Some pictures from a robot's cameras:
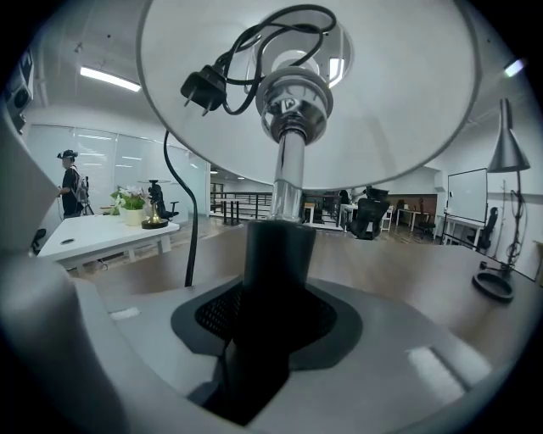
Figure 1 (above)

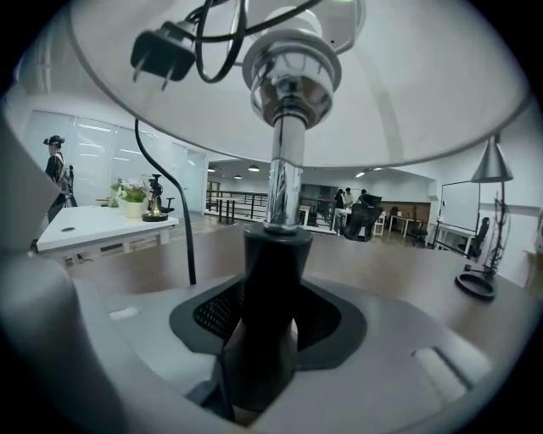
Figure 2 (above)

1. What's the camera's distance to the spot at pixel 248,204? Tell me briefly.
Roughly 410.5 cm.
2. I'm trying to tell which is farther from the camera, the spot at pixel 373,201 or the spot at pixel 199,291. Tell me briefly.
The spot at pixel 373,201 lies farther out.
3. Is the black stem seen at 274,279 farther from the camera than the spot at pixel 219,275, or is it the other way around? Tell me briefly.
The spot at pixel 219,275 lies farther out.
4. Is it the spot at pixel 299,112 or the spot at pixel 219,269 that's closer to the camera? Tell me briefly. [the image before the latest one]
The spot at pixel 299,112 sits closer.
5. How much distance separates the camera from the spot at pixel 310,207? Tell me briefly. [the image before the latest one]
I'd say 255.0 cm.
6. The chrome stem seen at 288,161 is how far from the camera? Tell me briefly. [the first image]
Around 8.7 cm.
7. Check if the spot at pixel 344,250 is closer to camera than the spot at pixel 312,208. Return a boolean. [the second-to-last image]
true
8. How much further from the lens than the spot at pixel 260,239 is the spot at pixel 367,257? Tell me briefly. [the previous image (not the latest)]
Roughly 22.2 cm farther from the camera.
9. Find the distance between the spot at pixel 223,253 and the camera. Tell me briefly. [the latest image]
Depth: 30.3 cm.
